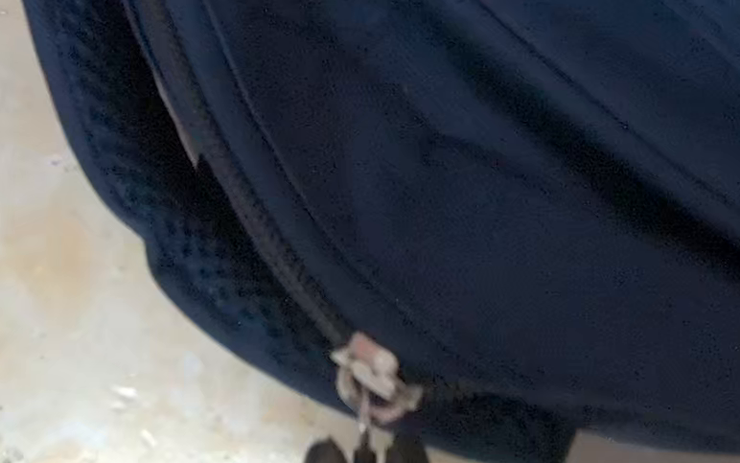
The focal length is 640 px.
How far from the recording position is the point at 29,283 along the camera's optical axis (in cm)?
17.0

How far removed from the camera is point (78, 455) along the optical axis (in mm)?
170

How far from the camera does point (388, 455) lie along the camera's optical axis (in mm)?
97

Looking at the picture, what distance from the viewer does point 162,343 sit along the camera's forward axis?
0.555 feet

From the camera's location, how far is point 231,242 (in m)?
0.124

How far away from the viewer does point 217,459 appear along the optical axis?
0.169m

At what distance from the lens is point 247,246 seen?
12.4 cm

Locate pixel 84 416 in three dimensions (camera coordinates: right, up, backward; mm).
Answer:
(-73, -43, -170)

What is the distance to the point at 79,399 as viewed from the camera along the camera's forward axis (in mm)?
170

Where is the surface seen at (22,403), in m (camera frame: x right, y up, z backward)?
(-0.090, -0.040, -0.170)
